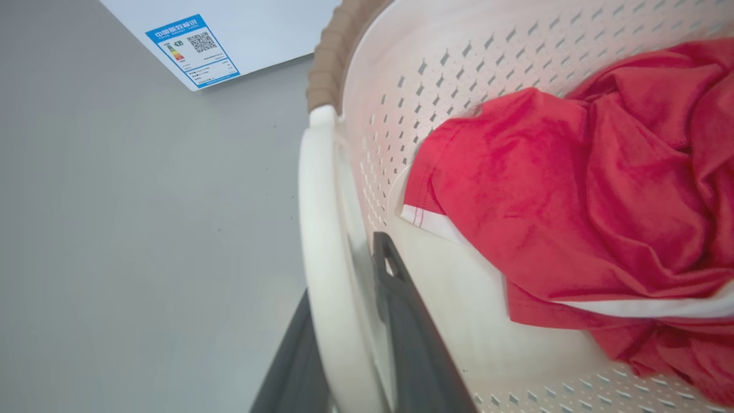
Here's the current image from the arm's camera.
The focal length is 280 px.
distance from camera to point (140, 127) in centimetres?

26.1 cm.

